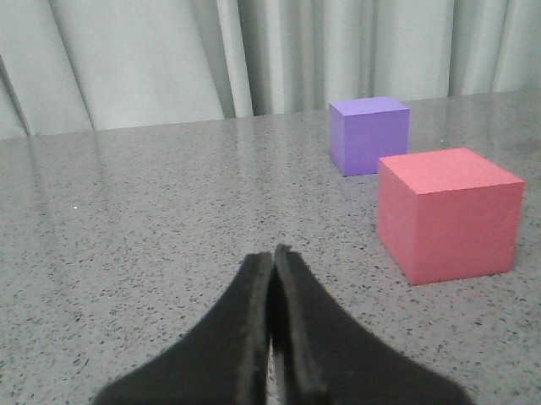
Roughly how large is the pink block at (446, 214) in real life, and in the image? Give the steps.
Physical size ≈ 8.7 cm
Endpoints: (377, 223), (520, 205)
Size in the image = sqrt((520 - 377)^2 + (223 - 205)^2) = 144 px
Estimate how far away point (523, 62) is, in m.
0.65
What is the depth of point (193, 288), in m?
0.26
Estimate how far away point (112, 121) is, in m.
0.63
